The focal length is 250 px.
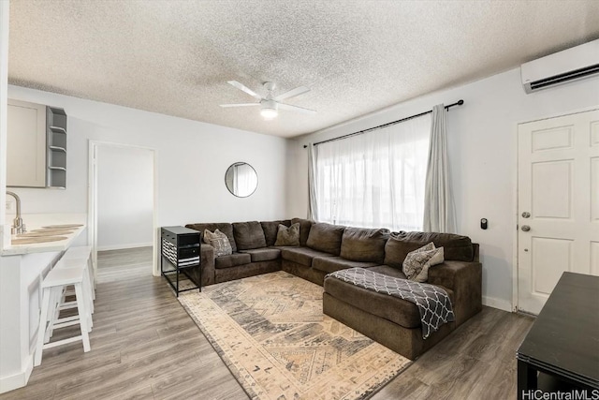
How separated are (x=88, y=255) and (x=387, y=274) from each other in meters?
3.36

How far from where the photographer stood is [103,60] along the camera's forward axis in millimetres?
2578

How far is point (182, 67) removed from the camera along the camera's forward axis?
271 cm

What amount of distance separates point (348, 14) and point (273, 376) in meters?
2.72

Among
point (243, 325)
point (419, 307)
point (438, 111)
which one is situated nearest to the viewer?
point (419, 307)

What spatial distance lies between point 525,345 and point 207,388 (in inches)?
70.4

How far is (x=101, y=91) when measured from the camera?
11.0 ft

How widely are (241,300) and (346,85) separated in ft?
9.83

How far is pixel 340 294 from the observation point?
2506 mm

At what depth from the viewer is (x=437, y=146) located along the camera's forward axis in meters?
3.25

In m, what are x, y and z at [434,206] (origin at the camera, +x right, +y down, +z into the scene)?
(1.76, 0.09, 3.25)

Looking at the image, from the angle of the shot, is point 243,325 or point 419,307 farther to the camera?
point 243,325

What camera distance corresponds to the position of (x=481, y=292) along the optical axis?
9.36 ft

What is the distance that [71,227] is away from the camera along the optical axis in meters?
2.94

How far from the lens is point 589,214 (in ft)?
7.72

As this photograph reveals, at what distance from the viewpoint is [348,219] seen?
14.9 feet

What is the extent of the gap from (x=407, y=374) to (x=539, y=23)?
292 cm

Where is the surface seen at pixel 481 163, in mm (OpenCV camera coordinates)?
(2199, -441, 3008)

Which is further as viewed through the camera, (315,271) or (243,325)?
(315,271)

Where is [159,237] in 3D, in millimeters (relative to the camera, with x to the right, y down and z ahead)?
(-2344, 627, 4172)

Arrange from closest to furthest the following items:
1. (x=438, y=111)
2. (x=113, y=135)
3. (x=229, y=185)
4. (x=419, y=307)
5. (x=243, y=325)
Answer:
(x=419, y=307) → (x=243, y=325) → (x=438, y=111) → (x=113, y=135) → (x=229, y=185)

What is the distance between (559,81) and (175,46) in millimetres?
3706
